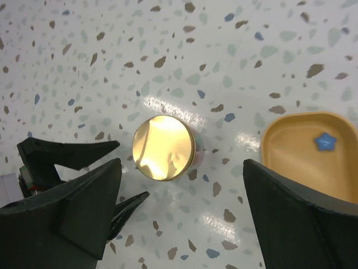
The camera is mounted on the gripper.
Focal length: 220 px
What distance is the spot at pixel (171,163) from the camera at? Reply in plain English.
It's about 26.7 cm away.
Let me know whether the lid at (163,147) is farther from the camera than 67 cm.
No
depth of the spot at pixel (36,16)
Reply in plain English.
The camera is 46.7 cm from the spot at pixel (36,16).
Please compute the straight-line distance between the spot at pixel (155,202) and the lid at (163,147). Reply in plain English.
About 11.2 cm, straight-line.
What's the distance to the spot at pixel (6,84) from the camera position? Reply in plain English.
Close to 46.9 cm.
